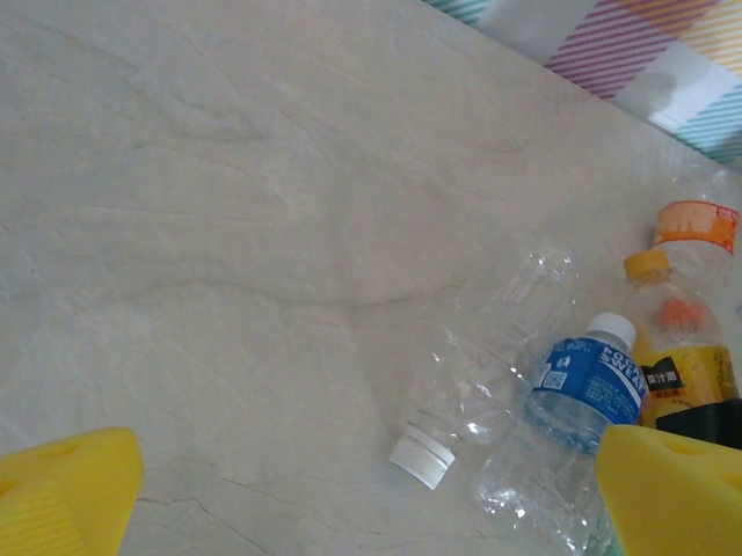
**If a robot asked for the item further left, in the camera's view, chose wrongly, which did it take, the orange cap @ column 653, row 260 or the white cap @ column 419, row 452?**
The orange cap.

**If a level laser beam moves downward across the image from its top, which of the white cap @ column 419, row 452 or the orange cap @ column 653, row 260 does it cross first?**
The orange cap.

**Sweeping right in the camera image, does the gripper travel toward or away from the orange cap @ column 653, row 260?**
Toward.

